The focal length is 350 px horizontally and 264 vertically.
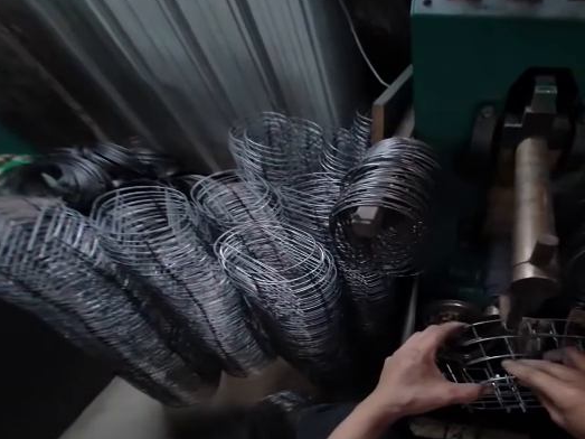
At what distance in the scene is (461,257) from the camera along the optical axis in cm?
74.0

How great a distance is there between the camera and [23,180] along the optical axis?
1.568 m

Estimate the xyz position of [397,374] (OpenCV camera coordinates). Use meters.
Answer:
(0.092, 0.198, 0.308)

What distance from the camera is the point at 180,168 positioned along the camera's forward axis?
5.693 ft

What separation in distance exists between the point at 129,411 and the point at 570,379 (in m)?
1.251

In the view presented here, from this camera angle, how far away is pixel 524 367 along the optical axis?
0.256m

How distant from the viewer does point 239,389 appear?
3.472ft

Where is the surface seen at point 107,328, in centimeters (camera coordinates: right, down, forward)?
(-35.9, 30.1, 85.5)

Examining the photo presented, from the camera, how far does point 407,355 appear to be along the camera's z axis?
320 millimetres

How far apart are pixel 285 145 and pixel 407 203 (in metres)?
0.560

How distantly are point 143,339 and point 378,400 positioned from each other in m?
0.750

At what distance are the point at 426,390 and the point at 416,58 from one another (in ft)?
1.740

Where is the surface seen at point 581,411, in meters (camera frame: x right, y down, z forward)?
(0.219, 0.197, 0.189)

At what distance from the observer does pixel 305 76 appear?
1270 millimetres

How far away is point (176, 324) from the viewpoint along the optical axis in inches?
36.66

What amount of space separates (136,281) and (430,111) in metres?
0.682

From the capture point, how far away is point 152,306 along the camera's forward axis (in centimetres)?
89.0
